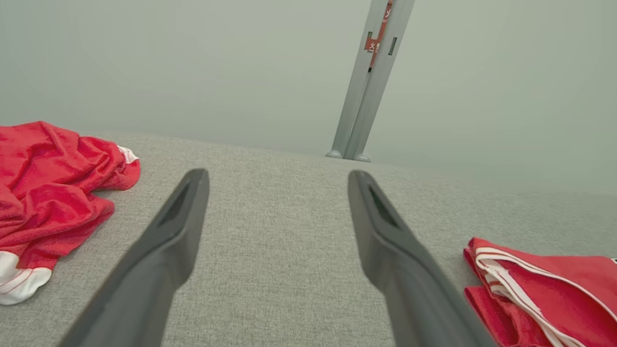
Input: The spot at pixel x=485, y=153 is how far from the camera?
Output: 33.9 in
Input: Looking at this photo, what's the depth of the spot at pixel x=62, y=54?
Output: 24.6 in
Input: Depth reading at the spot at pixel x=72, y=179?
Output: 10.7 in
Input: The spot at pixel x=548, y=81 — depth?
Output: 31.0 in
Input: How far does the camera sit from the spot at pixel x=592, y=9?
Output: 28.3 in
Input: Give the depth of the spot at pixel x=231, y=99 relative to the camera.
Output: 28.2 in
